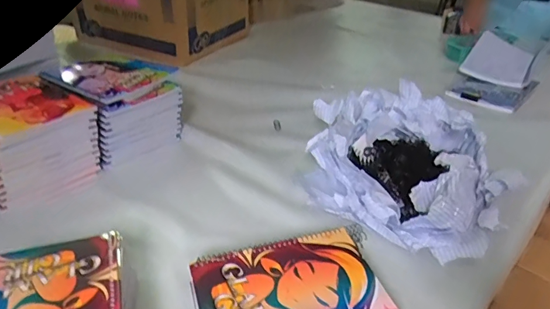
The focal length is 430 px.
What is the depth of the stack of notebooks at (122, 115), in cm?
79.9
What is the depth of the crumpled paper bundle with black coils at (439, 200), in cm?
67.1
